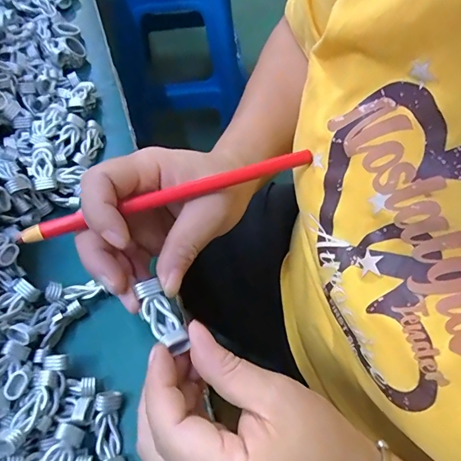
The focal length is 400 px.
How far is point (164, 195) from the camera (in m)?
0.222
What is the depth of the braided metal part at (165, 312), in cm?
20.9
